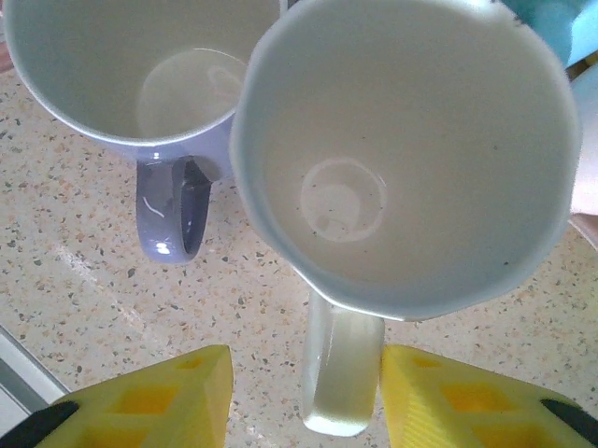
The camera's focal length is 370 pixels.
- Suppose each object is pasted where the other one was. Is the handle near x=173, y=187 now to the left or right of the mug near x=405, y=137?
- right
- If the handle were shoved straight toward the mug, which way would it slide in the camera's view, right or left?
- right
